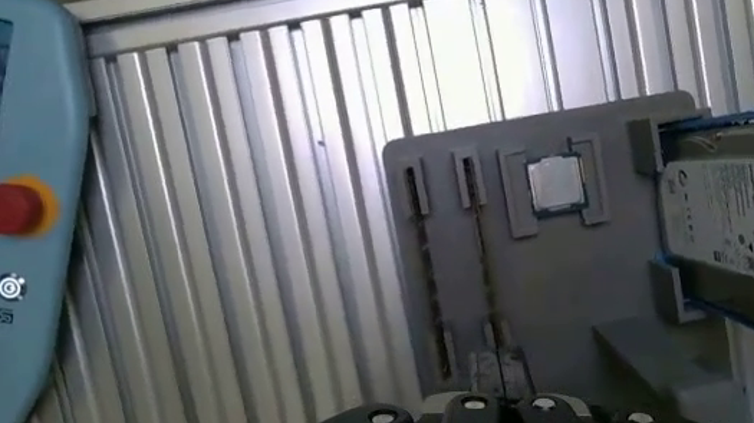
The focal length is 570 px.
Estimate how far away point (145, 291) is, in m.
0.372
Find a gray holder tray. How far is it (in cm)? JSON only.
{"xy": [598, 304], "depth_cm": 37.6}
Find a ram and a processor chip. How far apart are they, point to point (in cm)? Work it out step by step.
Ram: at (483, 267), depth ≈ 36.9 cm
Processor chip: at (555, 182), depth ≈ 35.7 cm
Offset in the image plane ≈ 7.0 cm
Depth offset = 36.9 − 35.7 = 1.2 cm
Total distance = √(offset in the image plane² + depth offset²) = √(7.0² + 1.2²) = 7.1 cm
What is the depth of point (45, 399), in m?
0.375
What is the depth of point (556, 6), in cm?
36.8
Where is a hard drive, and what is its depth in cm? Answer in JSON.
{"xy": [748, 224], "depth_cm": 27.0}
